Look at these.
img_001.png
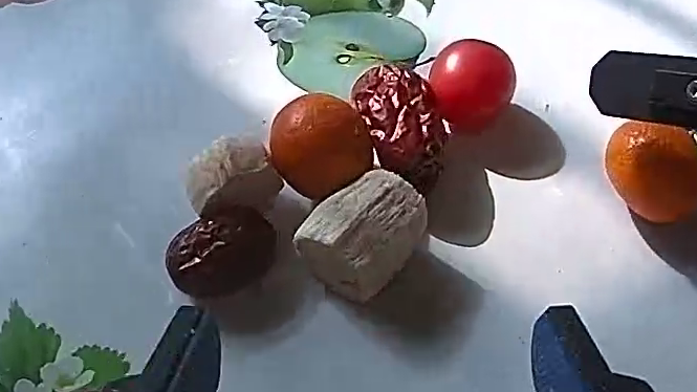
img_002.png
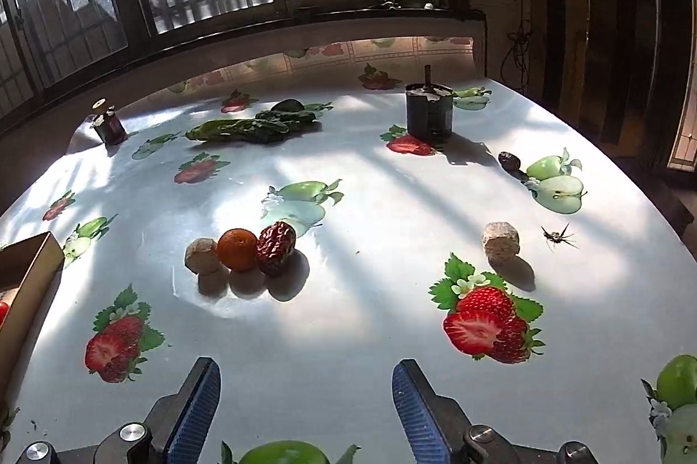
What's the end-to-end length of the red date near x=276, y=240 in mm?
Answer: about 42 mm
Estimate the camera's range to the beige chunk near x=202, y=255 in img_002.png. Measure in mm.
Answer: about 258 mm
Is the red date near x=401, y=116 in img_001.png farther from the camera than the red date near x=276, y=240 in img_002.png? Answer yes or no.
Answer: no
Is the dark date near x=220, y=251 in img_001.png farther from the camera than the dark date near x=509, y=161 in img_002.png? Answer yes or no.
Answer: no
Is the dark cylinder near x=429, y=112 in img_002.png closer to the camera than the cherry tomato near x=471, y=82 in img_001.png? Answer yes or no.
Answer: no
